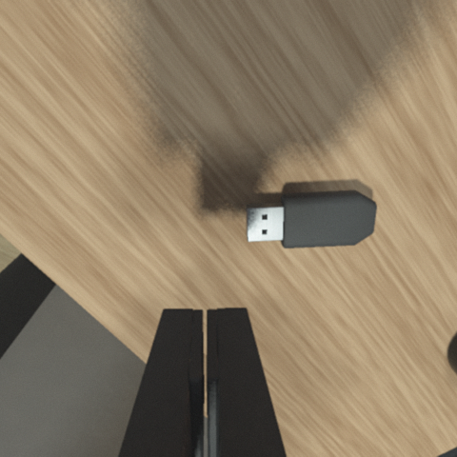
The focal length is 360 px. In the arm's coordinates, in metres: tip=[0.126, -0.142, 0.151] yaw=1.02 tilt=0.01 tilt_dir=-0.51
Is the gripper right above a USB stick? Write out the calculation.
USB stick: pixel (313, 219)
Where the gripper would land: (206, 251)
Offset right in the image ≈ 0.036 m
Offset up in the image ≈ 0.015 m
Image right, in the arm's axes = (cos(yaw), sin(yaw)) = (cos(1.02), sin(1.02)) = (0.523, 0.852)
Image up, in the arm's axes = (-sin(yaw), cos(yaw)) = (-0.852, 0.523)
Move = offset right · image right + offset up · image up = 0.036 · (0.523, 0.852) + 0.015 · (-0.852, 0.523) = (0.006, 0.039) m
Goal = tip + move = (0.126, -0.142) + (0.006, 0.039) = (0.132, -0.103) m
Length of the move = √(0.006² + 0.039²) = 0.039 m
Lined up (within 0.02 m)? 0.039 ≥ 0.02, so no
